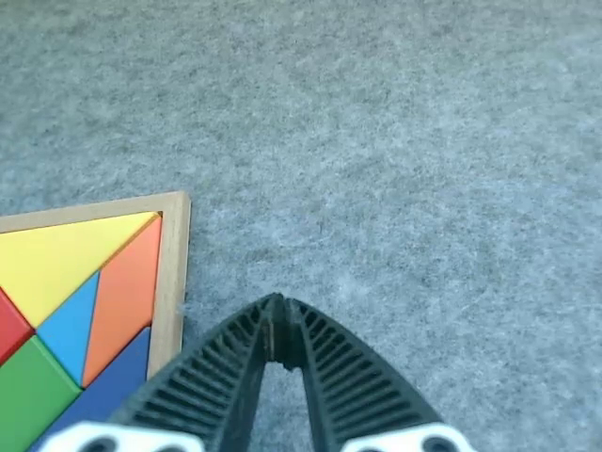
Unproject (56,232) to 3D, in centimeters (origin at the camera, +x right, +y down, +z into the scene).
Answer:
(-11.9, 0.3, 19.7)

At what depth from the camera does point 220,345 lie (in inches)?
3.99

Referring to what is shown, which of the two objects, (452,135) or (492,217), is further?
(452,135)

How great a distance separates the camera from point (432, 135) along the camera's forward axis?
20.4 cm

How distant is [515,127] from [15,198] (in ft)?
0.835

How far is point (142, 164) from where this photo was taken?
0.222 meters

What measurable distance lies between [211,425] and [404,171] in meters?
0.146

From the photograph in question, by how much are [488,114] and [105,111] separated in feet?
0.681

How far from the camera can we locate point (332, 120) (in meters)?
0.217

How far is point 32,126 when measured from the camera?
247 millimetres

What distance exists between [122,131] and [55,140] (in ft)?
0.131

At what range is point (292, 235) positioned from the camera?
7.46 inches

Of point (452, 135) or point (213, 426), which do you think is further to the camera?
point (452, 135)

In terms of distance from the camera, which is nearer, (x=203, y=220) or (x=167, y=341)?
(x=167, y=341)

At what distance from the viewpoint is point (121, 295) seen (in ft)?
0.582

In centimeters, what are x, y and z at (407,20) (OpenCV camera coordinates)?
(5.4, -11.8, 24.4)

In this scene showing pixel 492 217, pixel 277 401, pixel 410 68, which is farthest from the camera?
pixel 410 68

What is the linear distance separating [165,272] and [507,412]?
141 mm

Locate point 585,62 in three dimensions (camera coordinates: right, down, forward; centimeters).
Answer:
(13.6, -8.2, 21.2)

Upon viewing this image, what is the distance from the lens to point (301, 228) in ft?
0.625

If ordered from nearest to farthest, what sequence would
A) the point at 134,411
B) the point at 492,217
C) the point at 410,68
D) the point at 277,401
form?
the point at 134,411, the point at 277,401, the point at 492,217, the point at 410,68

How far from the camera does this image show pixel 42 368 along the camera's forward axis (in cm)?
16.7

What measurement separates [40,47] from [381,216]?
0.258 metres
